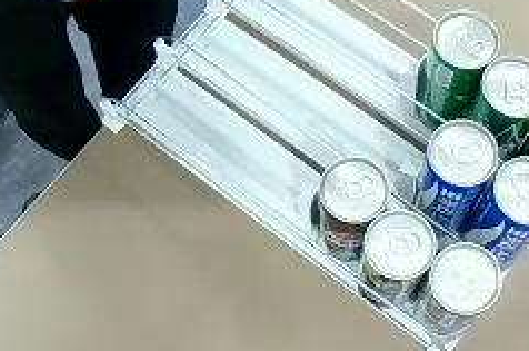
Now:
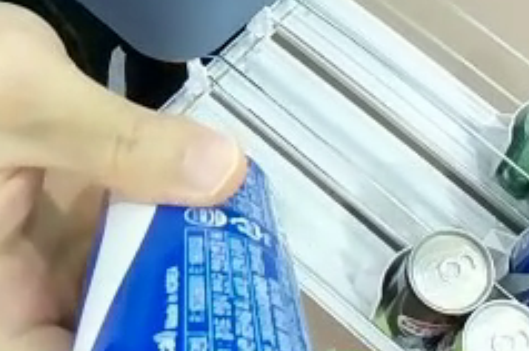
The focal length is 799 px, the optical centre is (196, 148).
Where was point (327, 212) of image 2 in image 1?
[276, 155]
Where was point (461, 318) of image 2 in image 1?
[364, 227]
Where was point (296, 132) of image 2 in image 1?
[248, 93]
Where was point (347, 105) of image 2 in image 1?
[289, 67]
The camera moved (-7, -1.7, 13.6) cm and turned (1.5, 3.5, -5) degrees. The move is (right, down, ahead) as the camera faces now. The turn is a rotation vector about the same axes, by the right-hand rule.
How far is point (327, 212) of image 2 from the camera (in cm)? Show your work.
In image 1: (276, 155)
Lens distortion: small
Corrected for the turn = (276, 155) rotated by (-1.5, -3.5, 5) degrees = (225, 181)
Parallax in x = 225 - 327 = -102 px
Pixels from centre = 225 - 196 = 29 px
Depth = (focal length * move right - pixels from centre * move ahead) / parallax = (799 * (-7) - 29 * 13.6) / (-102) = (-5593 - 394.4) / (-102) = -5987.4 / (-102) = 58.7 cm
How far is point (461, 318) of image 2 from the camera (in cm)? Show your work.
In image 1: (364, 227)
Lens distortion: too large to triangulate
Depth by eye ~ 43.9 cm
